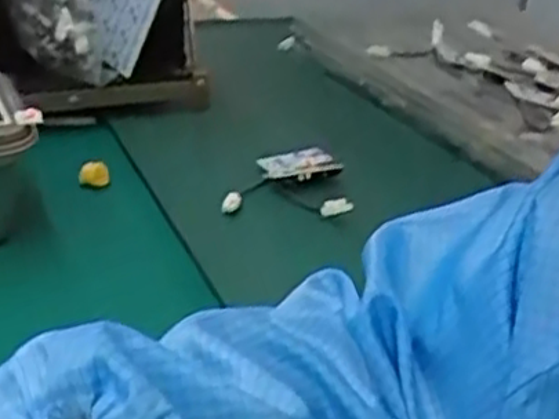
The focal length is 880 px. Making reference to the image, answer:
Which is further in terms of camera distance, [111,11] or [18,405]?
[111,11]

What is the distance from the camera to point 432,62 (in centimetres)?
93.3

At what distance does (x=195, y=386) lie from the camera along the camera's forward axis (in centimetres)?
30.0

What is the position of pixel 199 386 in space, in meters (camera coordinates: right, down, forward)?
(-0.027, 0.060, 0.300)

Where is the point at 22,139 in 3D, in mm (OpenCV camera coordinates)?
(-171, -46, 580)

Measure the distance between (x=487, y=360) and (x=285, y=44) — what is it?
2.368 feet

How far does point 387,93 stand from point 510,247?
1.922 feet

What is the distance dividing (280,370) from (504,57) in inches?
25.85

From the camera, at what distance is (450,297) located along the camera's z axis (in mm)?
373

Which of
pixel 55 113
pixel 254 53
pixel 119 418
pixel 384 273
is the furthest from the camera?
pixel 254 53

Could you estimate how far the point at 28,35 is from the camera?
82.2cm

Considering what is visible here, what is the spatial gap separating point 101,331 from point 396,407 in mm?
144

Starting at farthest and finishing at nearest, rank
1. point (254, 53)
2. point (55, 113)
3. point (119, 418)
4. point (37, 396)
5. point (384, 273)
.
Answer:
1. point (254, 53)
2. point (55, 113)
3. point (384, 273)
4. point (37, 396)
5. point (119, 418)

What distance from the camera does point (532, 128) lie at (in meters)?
0.787

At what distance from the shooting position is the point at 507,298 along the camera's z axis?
1.085ft

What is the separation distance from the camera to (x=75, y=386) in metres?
0.278

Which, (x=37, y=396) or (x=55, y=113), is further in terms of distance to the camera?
(x=55, y=113)

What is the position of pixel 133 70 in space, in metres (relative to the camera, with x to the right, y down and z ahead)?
(-0.139, -0.132, 0.834)

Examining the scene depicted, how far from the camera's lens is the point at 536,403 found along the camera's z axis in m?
0.306

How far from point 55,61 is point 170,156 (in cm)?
14.4

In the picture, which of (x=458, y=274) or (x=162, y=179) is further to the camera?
(x=162, y=179)

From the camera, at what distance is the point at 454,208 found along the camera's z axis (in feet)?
1.403

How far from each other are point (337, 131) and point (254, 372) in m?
0.557
